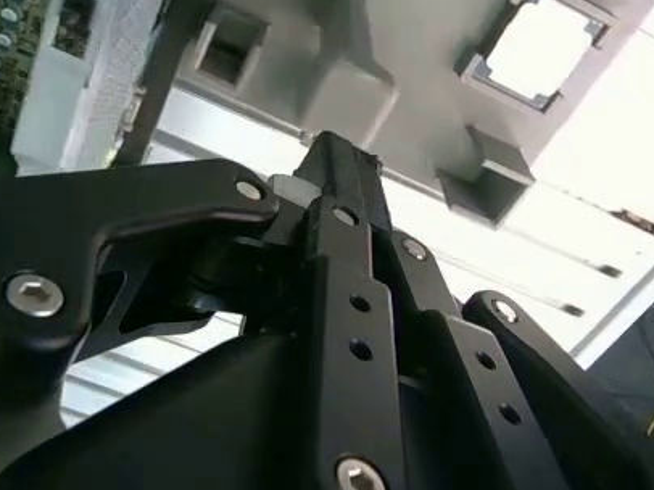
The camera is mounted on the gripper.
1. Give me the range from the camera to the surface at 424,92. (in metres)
The surface at 424,92 sits about 0.360 metres away.
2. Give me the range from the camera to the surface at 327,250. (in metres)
The surface at 327,250 sits about 0.105 metres away.
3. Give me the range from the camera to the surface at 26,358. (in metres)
The surface at 26,358 sits about 0.065 metres away.
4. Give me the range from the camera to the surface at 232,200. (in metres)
The surface at 232,200 sits about 0.105 metres away.
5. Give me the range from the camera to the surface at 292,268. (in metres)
The surface at 292,268 sits about 0.111 metres away.
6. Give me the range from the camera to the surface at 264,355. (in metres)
The surface at 264,355 sits about 0.085 metres away.
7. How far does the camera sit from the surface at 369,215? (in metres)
It's about 0.133 metres away.
